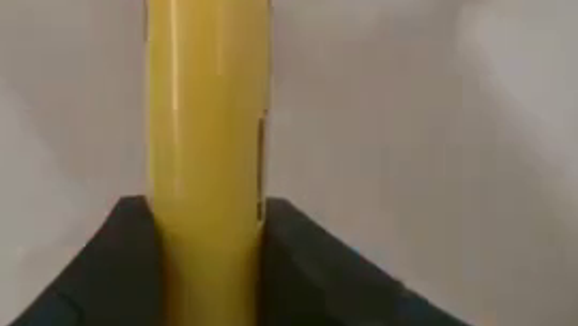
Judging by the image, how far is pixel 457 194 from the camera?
0.861ft

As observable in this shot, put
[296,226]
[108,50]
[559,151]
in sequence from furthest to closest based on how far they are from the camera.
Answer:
1. [559,151]
2. [108,50]
3. [296,226]

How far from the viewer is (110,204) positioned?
0.253 meters

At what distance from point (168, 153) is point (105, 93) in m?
0.154

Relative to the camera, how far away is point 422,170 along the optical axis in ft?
0.848

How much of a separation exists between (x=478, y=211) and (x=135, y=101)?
0.418 feet

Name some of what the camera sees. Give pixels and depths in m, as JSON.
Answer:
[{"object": "yellow plastic marker", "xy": [208, 13], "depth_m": 0.091}]

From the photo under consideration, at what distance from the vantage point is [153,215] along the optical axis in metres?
0.096

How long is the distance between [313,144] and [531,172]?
0.076 meters

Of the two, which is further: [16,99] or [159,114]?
[16,99]

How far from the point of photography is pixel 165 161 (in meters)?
0.096

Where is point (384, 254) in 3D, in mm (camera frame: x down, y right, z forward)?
(33, 33, 267)

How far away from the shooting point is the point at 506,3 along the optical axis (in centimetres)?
24.3

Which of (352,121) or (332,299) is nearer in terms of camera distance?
(332,299)

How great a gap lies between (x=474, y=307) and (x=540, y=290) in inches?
0.94

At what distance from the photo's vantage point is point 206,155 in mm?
94

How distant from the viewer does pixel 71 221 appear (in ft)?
0.834

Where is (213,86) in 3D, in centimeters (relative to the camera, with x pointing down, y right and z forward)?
(-1.0, -1.0, 9.3)
